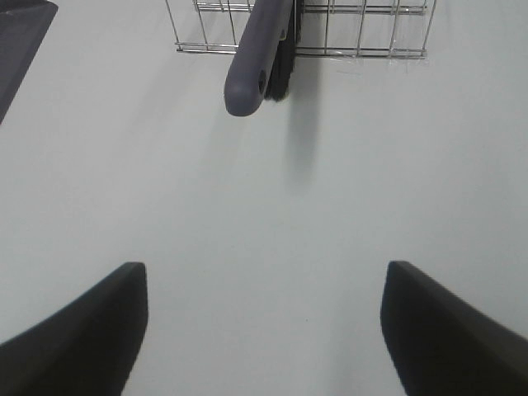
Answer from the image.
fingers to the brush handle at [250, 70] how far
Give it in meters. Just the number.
0.214

